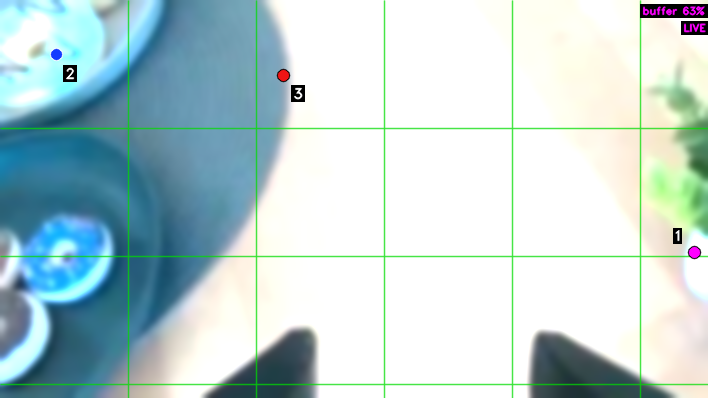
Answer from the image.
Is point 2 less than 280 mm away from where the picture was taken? No.
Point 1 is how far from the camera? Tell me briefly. The distance between the lens and point 1 is 261 mm.
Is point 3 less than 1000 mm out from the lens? Yes.
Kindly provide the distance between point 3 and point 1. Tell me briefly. The vector from point 3 to point 1 has a length of 253 mm.
